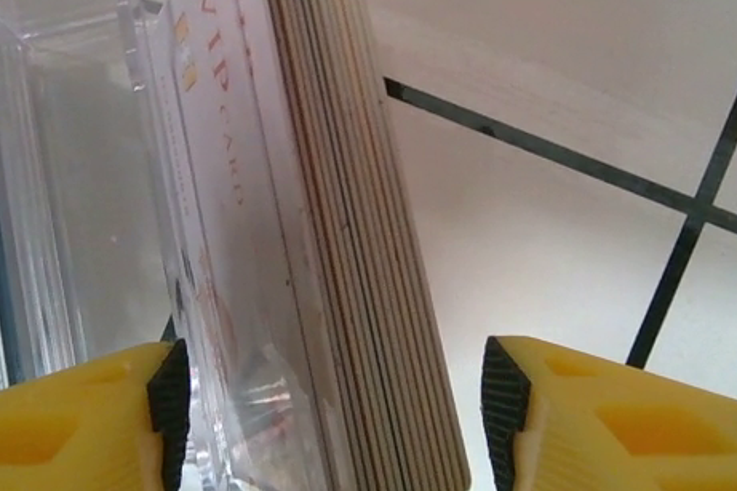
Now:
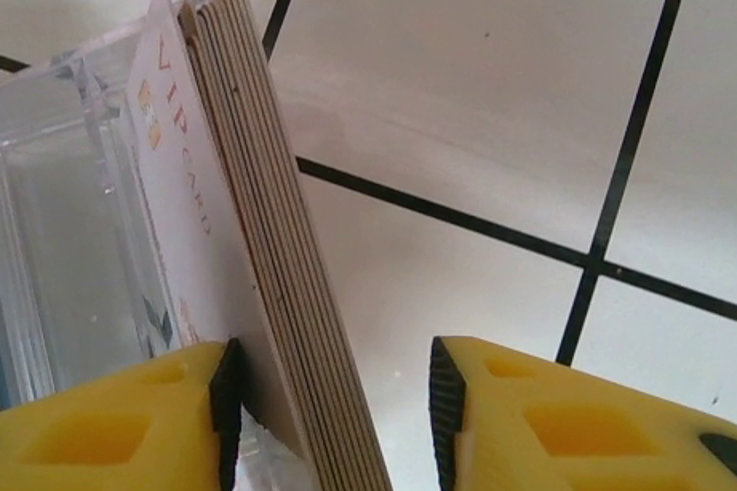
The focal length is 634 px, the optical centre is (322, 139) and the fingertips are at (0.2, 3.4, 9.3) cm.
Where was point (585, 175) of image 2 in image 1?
[698, 108]
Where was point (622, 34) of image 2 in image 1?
out of view
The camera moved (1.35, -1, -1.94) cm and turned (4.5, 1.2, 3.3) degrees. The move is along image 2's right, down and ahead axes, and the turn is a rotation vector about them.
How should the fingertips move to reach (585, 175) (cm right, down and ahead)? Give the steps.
In image 1: (698, 108)
Lens distortion: small
Corrected for the turn = (698, 108) rotated by (-4.5, -1.2, -3.3) degrees = (679, 137)
Disparity in x = 679 - 585 = 94 px
Pixels from centre = 679 - 322 = 357 px
Depth = (focal length * move right - pixels from centre * move ahead) / disparity = (634 * 1.35 - 357 * (-1.94)) / 94 = (855.9 - (-692.58)) / 94 = 1548.48 / 94 = 16.5 cm
Right of the camera = (x - centre x) * depth / focal length = (585 - 322) * 16.5 / 634 = 6.8 cm
Down from the camera = (y - centre y) * depth / focal length = (175 - 139) * 16.5 / 634 = 0.9 cm
From the fingertips = (right, down, depth) - fingertips = (6.8, 0.9, 16.5) - (0.2, 3.4, 9.3) = (6.6, -2.5, 7.2) cm
If I closed now, would that point be between the fingertips? no
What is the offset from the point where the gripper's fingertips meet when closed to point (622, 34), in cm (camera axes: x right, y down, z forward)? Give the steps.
In image 1: out of view, so can't triangulate
Depth ~ 16.6 cm
Right of the camera = (x - centre x) * depth / focal length = (622 - 322) * 16.6 / 634 = 7.9 cm
Down from the camera = (y - centre y) * depth / focal length = (34 - 139) * 16.6 / 634 = -2.7 cm
From the fingertips = (right, down, depth) - fingertips = (7.9, -2.7, 16.6) - (0.2, 3.4, 9.3) = (7.7, -6.1, 7.3) cm
If I closed now, would that point be between the fingertips? no
